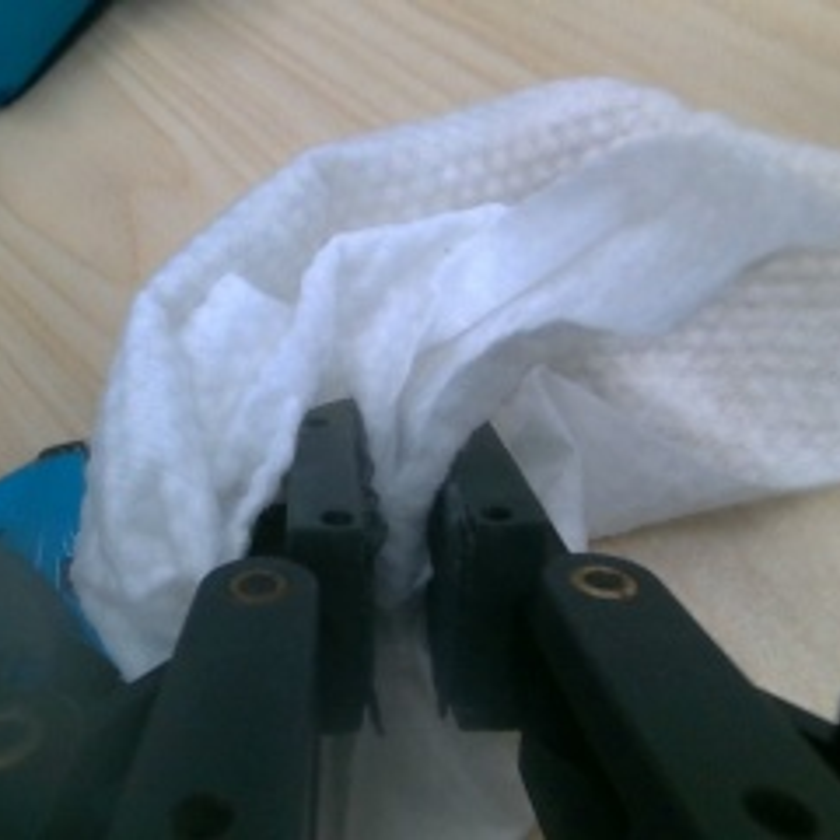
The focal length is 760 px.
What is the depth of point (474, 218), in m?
0.09
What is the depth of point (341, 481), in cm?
7.3
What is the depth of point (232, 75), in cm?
16.2
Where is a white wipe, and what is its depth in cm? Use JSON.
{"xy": [614, 274], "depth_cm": 8.9}
